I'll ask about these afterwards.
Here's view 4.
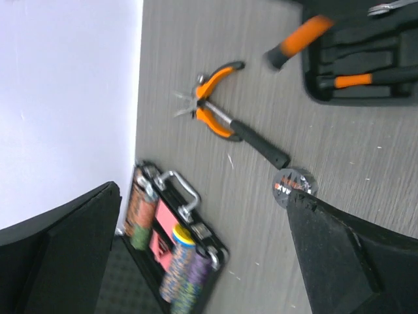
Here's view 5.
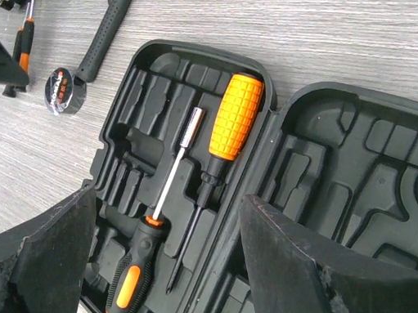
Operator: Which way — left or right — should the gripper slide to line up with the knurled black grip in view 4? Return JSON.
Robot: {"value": "right"}
